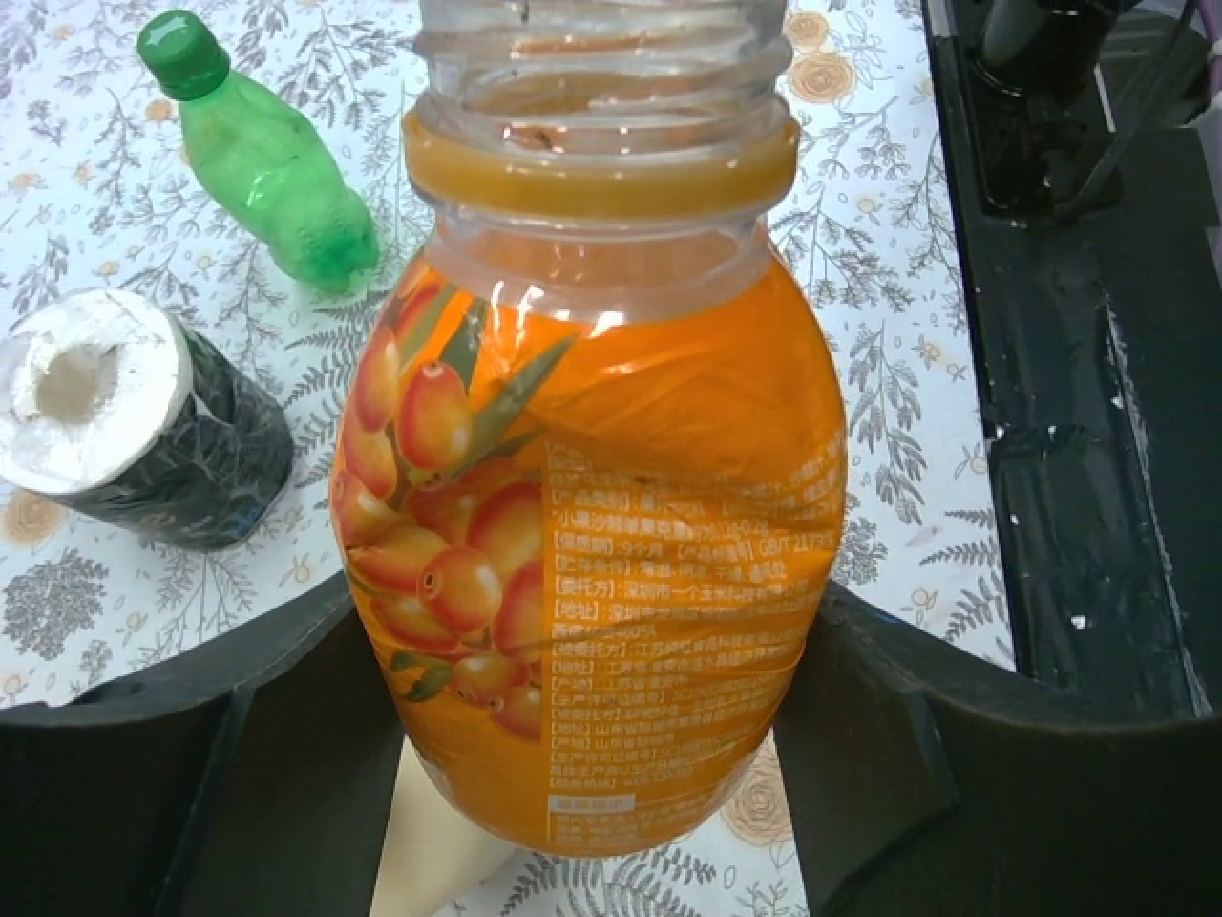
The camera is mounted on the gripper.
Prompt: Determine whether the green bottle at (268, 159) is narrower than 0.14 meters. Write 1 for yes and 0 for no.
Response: 1

